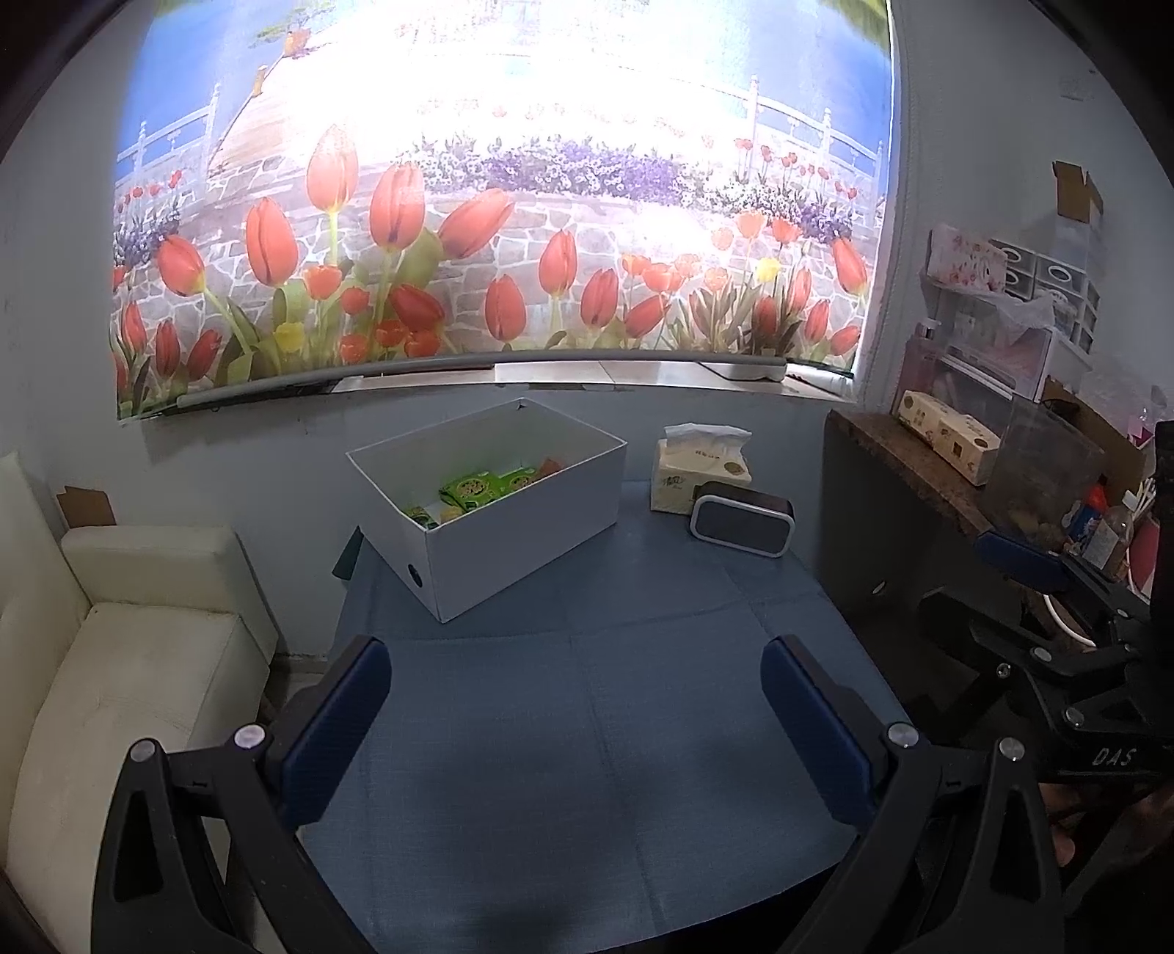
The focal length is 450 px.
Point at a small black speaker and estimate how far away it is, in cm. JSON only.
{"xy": [741, 517], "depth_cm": 55.7}
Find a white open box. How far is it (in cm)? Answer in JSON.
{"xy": [513, 543], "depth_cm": 46.6}
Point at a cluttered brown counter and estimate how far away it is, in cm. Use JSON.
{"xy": [918, 470], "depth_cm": 60.5}
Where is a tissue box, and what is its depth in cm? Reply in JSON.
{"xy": [701, 470], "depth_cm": 60.2}
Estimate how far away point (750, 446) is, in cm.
83.2
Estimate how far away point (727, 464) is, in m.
0.612
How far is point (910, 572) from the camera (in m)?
1.215
